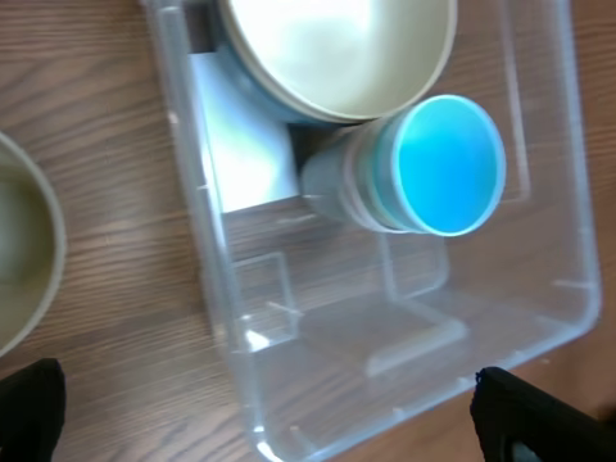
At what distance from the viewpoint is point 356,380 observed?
27.3cm

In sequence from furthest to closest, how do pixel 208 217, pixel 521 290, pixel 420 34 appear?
1. pixel 521 290
2. pixel 420 34
3. pixel 208 217

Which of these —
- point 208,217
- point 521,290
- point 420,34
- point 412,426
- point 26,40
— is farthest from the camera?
point 521,290

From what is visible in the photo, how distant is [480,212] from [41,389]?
0.23 metres

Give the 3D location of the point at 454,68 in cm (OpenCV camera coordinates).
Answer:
(14.6, -16.3, 43.0)

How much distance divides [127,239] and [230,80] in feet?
0.48

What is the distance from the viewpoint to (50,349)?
27.6 cm

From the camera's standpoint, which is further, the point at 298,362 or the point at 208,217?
the point at 298,362

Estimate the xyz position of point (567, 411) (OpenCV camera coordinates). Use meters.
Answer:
(0.044, 0.031, 0.075)

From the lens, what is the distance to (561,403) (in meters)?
0.08

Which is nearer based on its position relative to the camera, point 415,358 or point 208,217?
point 208,217

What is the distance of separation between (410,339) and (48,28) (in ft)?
1.11

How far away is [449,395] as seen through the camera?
26.0 cm

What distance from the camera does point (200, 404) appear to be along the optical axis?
326 millimetres

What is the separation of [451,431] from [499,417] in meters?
0.41

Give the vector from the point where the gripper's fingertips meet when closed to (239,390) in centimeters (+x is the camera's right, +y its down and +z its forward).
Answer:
(-2.5, 4.6, 11.2)

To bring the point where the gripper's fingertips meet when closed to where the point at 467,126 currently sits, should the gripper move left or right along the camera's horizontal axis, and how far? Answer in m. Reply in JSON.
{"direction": "right", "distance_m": 0.100}

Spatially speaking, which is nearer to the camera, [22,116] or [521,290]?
[22,116]

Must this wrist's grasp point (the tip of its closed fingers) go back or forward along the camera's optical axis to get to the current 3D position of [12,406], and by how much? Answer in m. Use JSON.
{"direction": "back", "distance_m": 0.023}

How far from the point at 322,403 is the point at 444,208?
0.444ft

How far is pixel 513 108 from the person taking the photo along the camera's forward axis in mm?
468

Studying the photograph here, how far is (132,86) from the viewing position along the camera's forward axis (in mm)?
296

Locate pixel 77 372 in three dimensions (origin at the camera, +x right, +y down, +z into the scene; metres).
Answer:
(-0.165, 0.102, 0.284)

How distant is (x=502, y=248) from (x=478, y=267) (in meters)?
0.04

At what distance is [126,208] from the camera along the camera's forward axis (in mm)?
296

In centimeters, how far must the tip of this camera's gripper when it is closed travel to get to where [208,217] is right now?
11.4

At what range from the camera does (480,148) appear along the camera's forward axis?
25.1 cm
